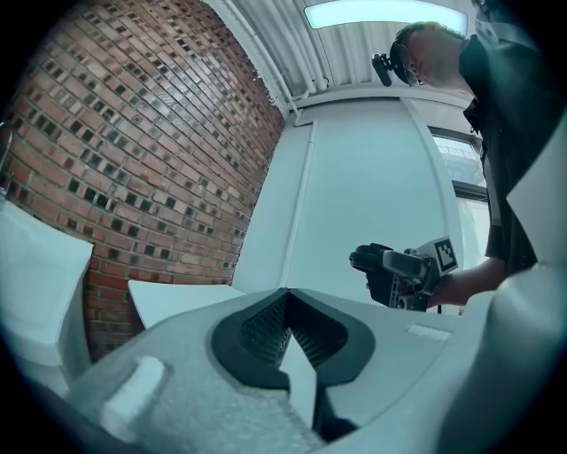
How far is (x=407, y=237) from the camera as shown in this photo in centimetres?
55.1

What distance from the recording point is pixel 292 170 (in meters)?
1.03

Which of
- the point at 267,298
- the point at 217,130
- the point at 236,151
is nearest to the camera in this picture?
the point at 267,298

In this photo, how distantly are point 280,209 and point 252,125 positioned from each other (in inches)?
28.17

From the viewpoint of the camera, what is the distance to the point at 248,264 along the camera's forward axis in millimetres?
894

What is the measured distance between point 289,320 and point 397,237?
0.75 meters

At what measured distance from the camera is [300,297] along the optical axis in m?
0.09

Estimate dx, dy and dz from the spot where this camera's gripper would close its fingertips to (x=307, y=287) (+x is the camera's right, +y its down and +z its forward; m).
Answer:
(0.109, 0.303, 0.575)

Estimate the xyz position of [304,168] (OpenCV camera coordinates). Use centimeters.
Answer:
(13.5, -41.9, 97.3)

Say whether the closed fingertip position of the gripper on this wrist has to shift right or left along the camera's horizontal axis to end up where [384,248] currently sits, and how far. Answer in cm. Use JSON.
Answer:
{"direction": "right", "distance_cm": 14.8}

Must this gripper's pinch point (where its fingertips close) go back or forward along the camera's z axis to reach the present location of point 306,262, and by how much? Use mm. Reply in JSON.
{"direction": "forward", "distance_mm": 631}

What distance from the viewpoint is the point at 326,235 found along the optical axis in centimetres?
74.9

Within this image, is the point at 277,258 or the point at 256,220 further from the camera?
the point at 256,220

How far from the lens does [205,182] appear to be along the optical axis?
2.165ft

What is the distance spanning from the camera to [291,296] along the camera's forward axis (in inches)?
3.81

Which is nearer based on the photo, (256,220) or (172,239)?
(172,239)

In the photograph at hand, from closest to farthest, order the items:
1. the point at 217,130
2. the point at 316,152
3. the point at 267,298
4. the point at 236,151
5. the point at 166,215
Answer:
the point at 267,298, the point at 166,215, the point at 217,130, the point at 236,151, the point at 316,152

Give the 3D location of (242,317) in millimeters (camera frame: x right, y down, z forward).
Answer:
(-24, 52, 63)

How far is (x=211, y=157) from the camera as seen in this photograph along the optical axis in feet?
2.19

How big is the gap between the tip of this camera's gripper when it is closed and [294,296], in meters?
0.02

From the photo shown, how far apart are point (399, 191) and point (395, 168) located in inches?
7.06

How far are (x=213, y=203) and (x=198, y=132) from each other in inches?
16.13

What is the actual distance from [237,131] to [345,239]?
0.99m

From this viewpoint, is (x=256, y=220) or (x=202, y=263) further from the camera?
(x=256, y=220)

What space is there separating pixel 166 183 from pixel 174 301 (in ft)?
1.66

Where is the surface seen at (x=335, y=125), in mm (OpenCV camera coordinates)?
(449, -899, 1033)

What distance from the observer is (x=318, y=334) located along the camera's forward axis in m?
0.07
